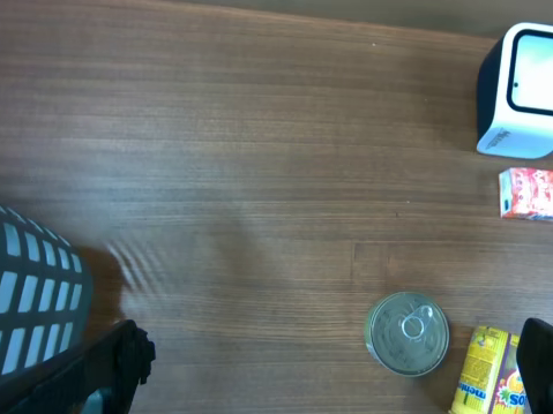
Operator: Break down the path from the hand to the scanner @ x=529, y=88 into its three gripper-frame parts. Measure in centimetres.
Robot: 20.4cm to the right, 1.4cm up, 32.9cm forward
